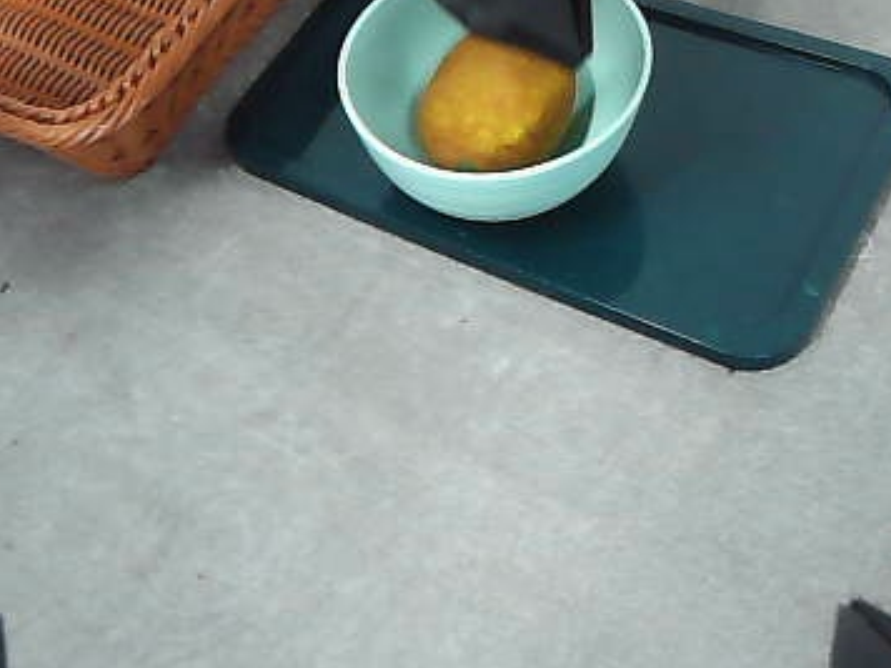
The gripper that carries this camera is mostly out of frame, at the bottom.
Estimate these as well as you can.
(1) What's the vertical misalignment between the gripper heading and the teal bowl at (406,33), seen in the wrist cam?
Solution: 3.3 centimetres up
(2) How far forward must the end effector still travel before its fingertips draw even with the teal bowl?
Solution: 37.9 centimetres
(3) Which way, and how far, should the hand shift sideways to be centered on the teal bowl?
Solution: 0.5 centimetres left
